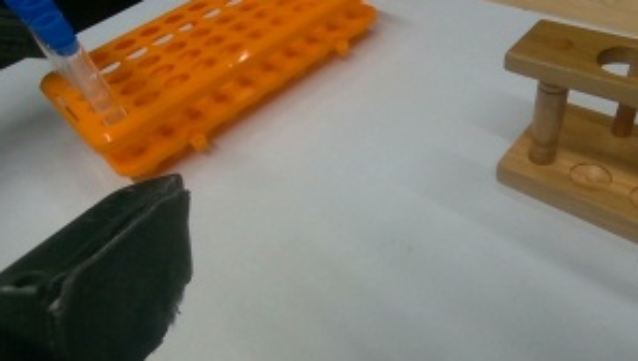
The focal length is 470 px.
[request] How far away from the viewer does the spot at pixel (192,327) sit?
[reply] I'd say 24.3 centimetres.
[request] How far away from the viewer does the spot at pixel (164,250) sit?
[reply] I'd say 8.2 centimetres.
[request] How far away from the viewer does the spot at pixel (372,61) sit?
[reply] I'd say 37.0 centimetres.
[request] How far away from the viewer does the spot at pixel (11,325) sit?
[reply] I'd say 6.0 centimetres.
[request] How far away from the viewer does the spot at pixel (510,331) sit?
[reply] I'd say 20.0 centimetres.
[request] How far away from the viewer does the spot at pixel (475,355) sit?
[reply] I'd say 19.7 centimetres.
